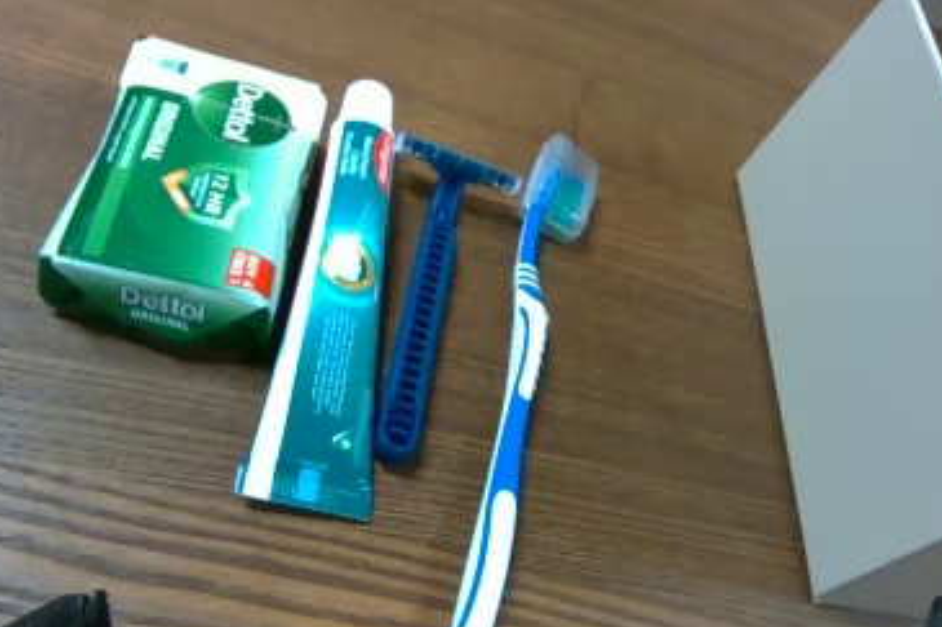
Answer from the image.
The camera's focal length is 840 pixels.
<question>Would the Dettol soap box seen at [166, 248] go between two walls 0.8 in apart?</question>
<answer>no</answer>
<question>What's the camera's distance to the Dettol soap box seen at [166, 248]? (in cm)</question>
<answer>20.5</answer>
